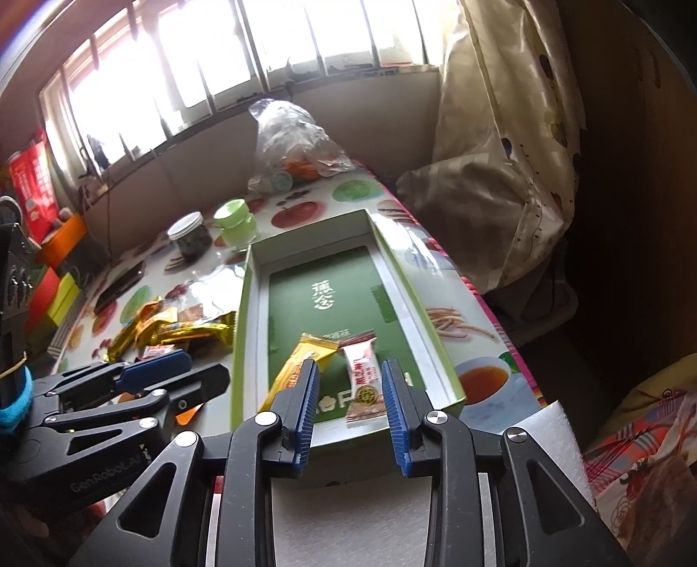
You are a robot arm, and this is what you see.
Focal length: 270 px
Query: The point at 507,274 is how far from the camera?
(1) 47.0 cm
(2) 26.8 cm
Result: 1
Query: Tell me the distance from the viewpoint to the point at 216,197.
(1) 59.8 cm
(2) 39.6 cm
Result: 1
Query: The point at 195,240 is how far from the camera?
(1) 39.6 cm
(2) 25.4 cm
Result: 1
